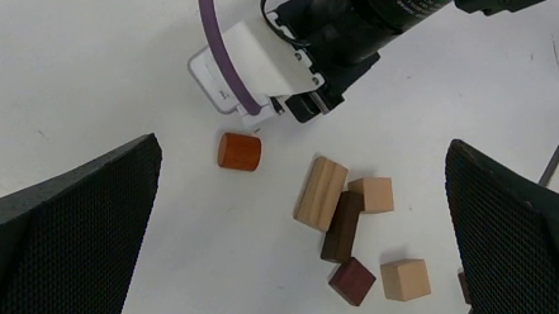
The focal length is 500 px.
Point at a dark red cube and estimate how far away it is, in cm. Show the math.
Position in the image: (353, 280)
Opposite edges: (341, 295), (365, 268)
Size in the image = sqrt((365 - 341)^2 + (295 - 268)^2) = 36 px
Physical size ≈ 3.1 cm
Distance = focal length * physical size / size in the image = 500 * 3.1 / 36 = 43.1 cm
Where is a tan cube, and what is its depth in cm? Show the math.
Position in the image: (406, 281)
Opposite edges: (383, 285), (427, 275)
Size in the image = sqrt((427 - 383)^2 + (285 - 275)^2) = 45 px
Physical size ≈ 4.0 cm
Distance = focal length * physical size / size in the image = 500 * 4.0 / 45 = 44.4 cm
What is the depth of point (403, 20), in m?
0.311
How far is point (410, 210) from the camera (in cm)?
48.4
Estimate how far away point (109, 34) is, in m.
0.413
